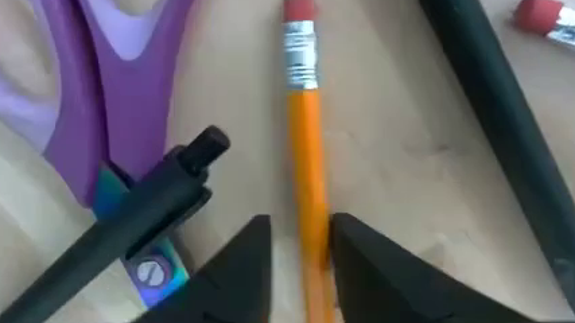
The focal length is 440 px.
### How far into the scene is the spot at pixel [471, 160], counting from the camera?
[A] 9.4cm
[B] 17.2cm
A

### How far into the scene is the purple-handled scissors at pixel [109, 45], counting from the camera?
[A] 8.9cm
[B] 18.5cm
A

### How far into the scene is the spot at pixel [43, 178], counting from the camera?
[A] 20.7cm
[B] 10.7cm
B

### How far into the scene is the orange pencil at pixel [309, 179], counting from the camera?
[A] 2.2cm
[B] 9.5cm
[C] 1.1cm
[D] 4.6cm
B

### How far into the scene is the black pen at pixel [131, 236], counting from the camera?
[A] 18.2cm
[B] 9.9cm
B

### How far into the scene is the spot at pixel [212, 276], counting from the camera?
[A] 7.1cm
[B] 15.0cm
A

